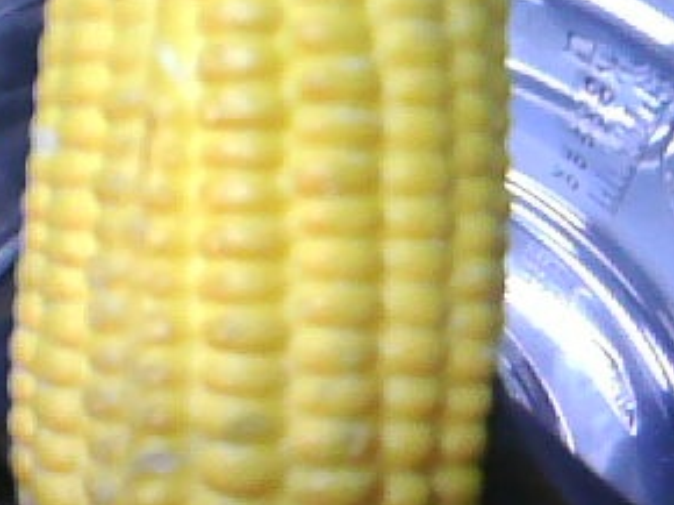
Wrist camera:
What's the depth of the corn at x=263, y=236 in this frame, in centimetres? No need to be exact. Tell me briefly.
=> Seen from the camera, the corn at x=263, y=236 lies at a depth of 10cm.
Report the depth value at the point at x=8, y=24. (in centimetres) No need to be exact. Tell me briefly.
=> From the lens, the point at x=8, y=24 is about 24cm away.
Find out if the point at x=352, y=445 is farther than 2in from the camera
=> Yes.
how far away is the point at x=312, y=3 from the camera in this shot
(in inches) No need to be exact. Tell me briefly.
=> From the lens, the point at x=312, y=3 is about 4in away.
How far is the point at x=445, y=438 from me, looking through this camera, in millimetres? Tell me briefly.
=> The depth of the point at x=445, y=438 is 103mm.
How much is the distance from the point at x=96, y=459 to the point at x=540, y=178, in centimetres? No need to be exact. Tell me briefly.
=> The distance separating the point at x=96, y=459 and the point at x=540, y=178 is roughly 19cm.
